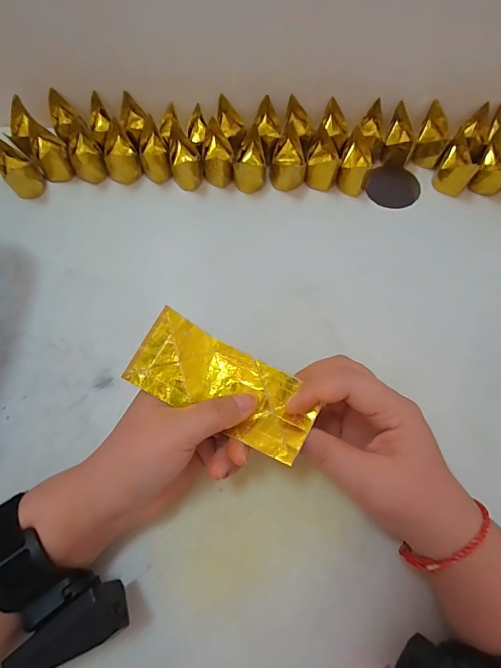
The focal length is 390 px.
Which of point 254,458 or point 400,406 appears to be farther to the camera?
point 254,458

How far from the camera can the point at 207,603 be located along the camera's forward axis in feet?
0.922

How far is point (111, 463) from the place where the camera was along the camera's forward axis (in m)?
0.250

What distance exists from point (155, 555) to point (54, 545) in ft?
0.263

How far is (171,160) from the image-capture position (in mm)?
410

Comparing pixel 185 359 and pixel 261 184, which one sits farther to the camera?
pixel 261 184

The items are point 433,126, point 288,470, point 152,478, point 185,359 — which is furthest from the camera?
point 433,126

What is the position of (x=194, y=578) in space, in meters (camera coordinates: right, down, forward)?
(-0.042, 0.182, 0.287)

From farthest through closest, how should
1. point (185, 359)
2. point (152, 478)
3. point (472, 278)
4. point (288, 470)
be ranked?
point (472, 278) → point (288, 470) → point (185, 359) → point (152, 478)

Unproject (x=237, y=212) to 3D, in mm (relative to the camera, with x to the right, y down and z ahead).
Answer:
(-14, -129, 410)

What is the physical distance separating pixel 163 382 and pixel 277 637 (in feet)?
0.651

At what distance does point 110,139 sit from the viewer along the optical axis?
1.334ft

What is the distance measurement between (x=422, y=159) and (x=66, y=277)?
0.396 metres

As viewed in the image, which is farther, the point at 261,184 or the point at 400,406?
the point at 261,184

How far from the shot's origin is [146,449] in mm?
244

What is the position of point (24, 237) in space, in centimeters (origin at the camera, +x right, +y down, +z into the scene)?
(-23.0, -9.8, 39.2)

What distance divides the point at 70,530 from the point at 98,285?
21.4cm

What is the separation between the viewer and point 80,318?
0.361 metres

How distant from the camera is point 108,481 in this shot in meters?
0.245

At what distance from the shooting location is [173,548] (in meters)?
0.293

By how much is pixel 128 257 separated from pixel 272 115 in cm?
21.8

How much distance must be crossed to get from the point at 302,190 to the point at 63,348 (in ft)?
0.950

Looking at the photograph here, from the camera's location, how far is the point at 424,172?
16.62 inches
